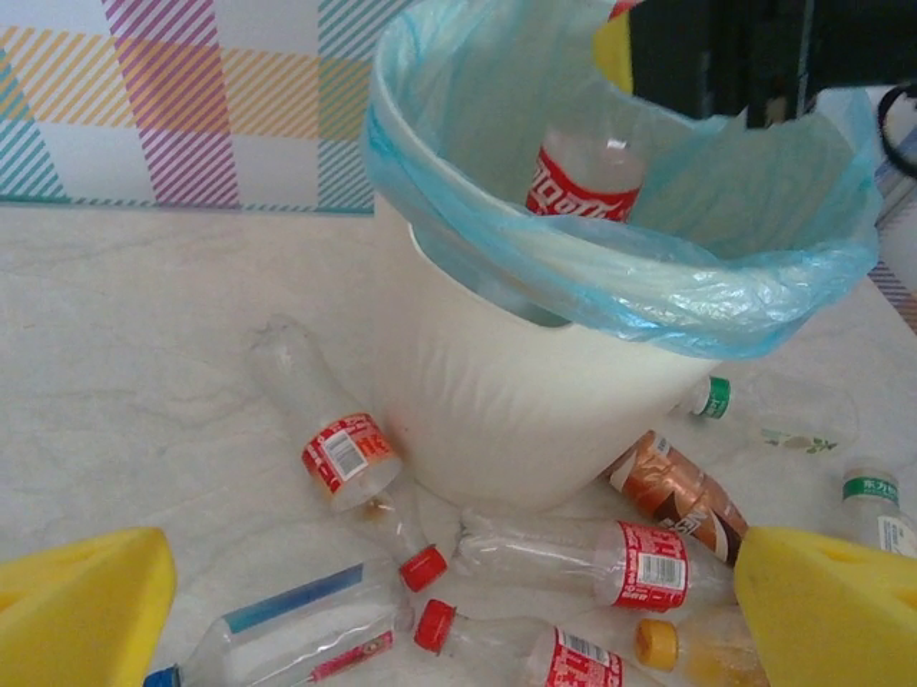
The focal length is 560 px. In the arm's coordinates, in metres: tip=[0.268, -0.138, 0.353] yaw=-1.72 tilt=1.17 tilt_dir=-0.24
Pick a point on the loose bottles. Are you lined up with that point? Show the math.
Loose bottles: pixel (631, 563)
Spot straight below the gripper: below the image
Offset right in the image ≈ 0.181 m
Offset up in the image ≈ 0.102 m
Image right, in the arm's axes = (cos(yaw), sin(yaw)) = (cos(-1.72), sin(-1.72)) = (-0.149, -0.989)
Image up, in the arm's axes = (-sin(yaw), cos(yaw)) = (0.989, -0.149)
Move = offset right × image right + offset up × image up = 0.181 × (-0.149, -0.989) + 0.102 × (0.989, -0.149) = (0.074, -0.194) m
New position = tip + move = (0.268, -0.138) + (0.074, -0.194) = (0.342, -0.332) m
Distance to move = √(0.074² + (-0.194)²) = 0.208 m
Lined up (within 0.02 m)? 0.208 ≥ 0.02, so no
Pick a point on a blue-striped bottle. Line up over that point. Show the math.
Blue-striped bottle: pixel (288, 630)
Spot straight below the gripper: below the image
Offset right in the image ≈ -0.042 m
Offset up in the image ≈ 0.056 m
Image right, in the arm's axes = (cos(yaw), sin(yaw)) = (cos(-1.72), sin(-1.72)) = (-0.149, -0.989)
Image up, in the arm's axes = (-sin(yaw), cos(yaw)) = (0.989, -0.149)
Move = offset right × image right + offset up × image up = -0.042 × (-0.149, -0.989) + 0.056 × (0.989, -0.149) = (0.062, 0.033) m
New position = tip + move = (0.268, -0.138) + (0.062, 0.033) = (0.330, -0.105) m
Distance to move = √(0.062² + 0.033²) = 0.070 m
Lined up before moving (within 0.02 m)? 0.070 ≥ 0.02, so no
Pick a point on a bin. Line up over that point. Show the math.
Bin: pixel (502, 388)
Spot straight below the gripper: below the image
Offset right in the image ≈ 0.057 m
Offset up in the image ≈ 0.144 m
Image right, in the arm's axes = (cos(yaw), sin(yaw)) = (cos(-1.72), sin(-1.72)) = (-0.149, -0.989)
Image up, in the arm's axes = (-sin(yaw), cos(yaw)) = (0.989, -0.149)
Move = offset right × image right + offset up × image up = 0.057 × (-0.149, -0.989) + 0.144 × (0.989, -0.149) = (0.134, -0.078) m
New position = tip + move = (0.268, -0.138) + (0.134, -0.078) = (0.402, -0.216) m
Distance to move = √(0.134² + (-0.078)²) = 0.155 m
Lined up before moving (within 0.02 m)? 0.155 ≥ 0.02, so no
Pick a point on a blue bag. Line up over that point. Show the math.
Blue bag: pixel (473, 215)
Spot straight below the gripper: below the image
Offset right in the image ≈ 0.017 m
Offset up in the image ≈ 0.145 m
Image right, in the arm's axes = (cos(yaw), sin(yaw)) = (cos(-1.72), sin(-1.72)) = (-0.149, -0.989)
Image up, in the arm's axes = (-sin(yaw), cos(yaw)) = (0.989, -0.149)
Move = offset right × image right + offset up × image up = 0.017 × (-0.149, -0.989) + 0.145 × (0.989, -0.149) = (0.141, -0.038) m
New position = tip + move = (0.268, -0.138) + (0.141, -0.038) = (0.409, -0.176) m
Distance to move = √(0.141² + (-0.038)²) = 0.146 m
Lined up before moving (within 0.02 m)? 0.146 ≥ 0.02, so no
